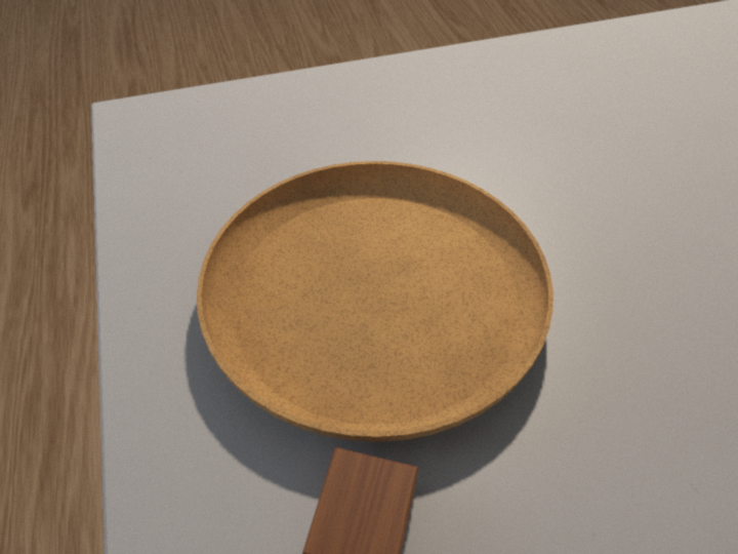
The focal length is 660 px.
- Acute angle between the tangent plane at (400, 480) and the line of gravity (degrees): 90
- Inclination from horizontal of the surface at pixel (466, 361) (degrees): 0
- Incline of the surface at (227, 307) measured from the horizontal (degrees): 29
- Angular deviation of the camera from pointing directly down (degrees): 40
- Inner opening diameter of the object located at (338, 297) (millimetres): 205
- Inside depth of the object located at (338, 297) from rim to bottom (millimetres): 20
